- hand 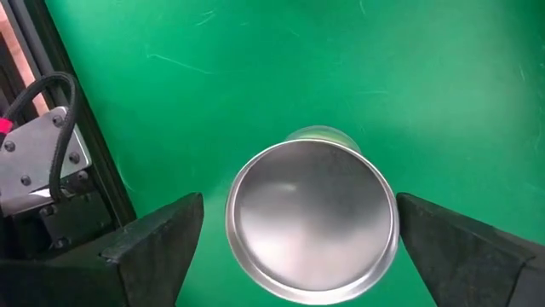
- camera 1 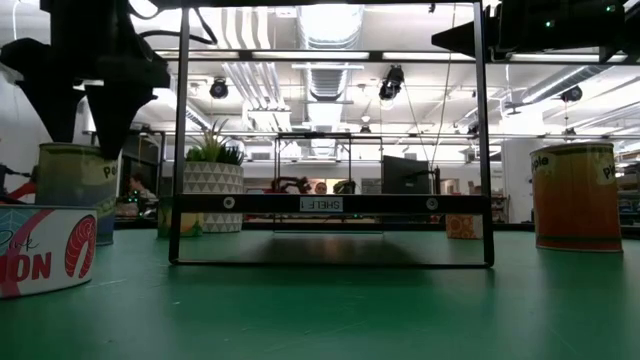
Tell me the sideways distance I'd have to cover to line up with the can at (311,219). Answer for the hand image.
Right 6 mm

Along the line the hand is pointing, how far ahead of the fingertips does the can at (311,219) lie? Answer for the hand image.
11 mm

